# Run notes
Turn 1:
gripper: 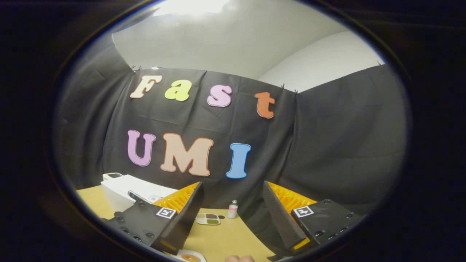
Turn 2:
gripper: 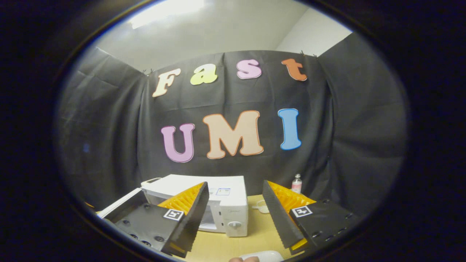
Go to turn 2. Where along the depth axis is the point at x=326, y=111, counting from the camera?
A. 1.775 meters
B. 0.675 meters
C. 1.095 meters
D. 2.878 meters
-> B
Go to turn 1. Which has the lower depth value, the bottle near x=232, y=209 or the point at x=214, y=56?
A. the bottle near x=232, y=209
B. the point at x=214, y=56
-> A
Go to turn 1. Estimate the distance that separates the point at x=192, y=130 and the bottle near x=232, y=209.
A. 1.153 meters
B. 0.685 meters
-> B
